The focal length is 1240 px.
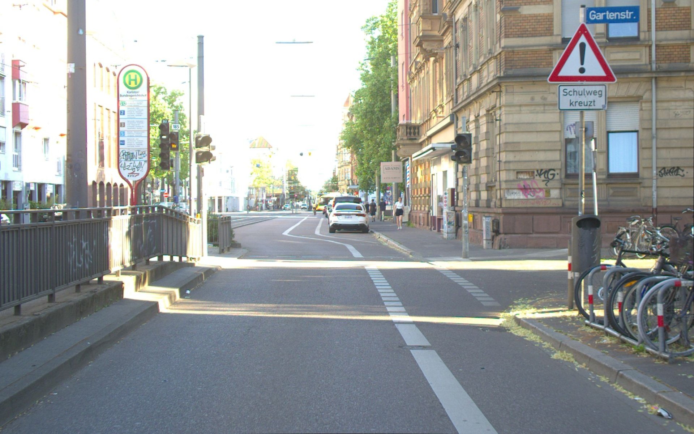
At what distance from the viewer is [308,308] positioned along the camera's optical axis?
57.1 feet

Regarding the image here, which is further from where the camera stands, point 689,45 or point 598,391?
point 689,45

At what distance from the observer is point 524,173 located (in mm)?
34157

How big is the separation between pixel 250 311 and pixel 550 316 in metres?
4.02

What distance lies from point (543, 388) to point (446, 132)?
146 feet

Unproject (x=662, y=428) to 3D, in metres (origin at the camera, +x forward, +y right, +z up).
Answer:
(8.50, 2.18, -1.47)

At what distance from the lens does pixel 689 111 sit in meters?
33.0

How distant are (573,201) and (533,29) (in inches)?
190

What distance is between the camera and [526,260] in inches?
1144

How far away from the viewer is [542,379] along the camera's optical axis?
1066 centimetres

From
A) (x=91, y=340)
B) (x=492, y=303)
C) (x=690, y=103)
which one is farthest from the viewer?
(x=690, y=103)

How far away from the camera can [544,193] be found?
112 ft

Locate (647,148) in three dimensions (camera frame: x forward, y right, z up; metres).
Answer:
(33.94, 8.29, 1.74)

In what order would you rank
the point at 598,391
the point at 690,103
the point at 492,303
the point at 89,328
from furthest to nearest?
1. the point at 690,103
2. the point at 492,303
3. the point at 89,328
4. the point at 598,391

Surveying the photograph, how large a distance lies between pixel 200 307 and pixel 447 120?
125 ft

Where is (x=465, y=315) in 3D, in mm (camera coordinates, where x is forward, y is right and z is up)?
(16800, 1643, -1387)

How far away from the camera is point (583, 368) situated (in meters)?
11.6

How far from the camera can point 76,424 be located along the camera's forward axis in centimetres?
847

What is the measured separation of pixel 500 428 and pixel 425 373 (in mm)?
2661

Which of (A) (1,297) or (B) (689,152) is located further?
(B) (689,152)

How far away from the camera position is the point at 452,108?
5124 centimetres

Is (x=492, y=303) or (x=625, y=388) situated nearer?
(x=625, y=388)

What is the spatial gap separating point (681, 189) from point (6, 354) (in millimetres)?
25964
